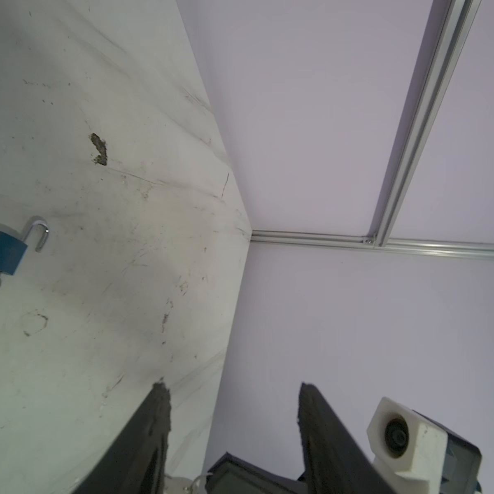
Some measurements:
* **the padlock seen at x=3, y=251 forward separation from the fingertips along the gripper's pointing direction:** 0.122 metres
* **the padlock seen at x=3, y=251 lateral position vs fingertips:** 0.172 metres left
